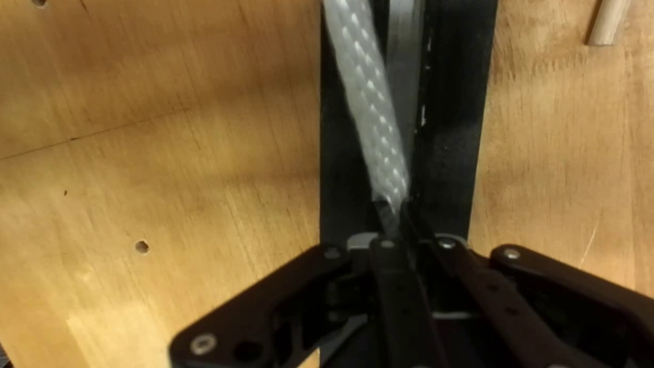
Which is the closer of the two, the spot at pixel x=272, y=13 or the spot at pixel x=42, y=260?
The spot at pixel x=272, y=13
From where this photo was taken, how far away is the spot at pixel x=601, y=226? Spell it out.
Twenty-two centimetres
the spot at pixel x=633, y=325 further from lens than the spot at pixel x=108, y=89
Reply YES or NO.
NO
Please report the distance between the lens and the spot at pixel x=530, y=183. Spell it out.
Twenty-two centimetres
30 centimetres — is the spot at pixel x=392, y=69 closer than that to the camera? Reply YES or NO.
YES
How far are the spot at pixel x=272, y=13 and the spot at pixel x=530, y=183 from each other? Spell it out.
Seventeen centimetres
